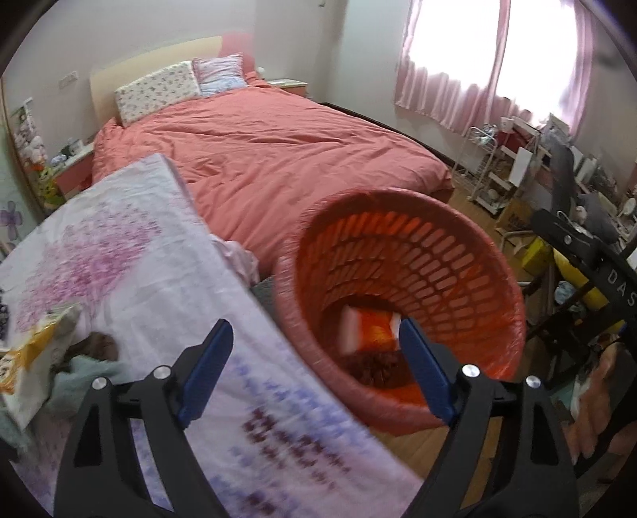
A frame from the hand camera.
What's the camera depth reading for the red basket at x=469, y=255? It's 0.274 m away.
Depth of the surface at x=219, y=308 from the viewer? About 0.162 m from the camera.
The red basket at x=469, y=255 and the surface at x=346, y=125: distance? 1.016 m
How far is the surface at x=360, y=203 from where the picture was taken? Close to 0.285 m.
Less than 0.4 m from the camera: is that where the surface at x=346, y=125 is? no
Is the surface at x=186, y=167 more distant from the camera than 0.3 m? yes
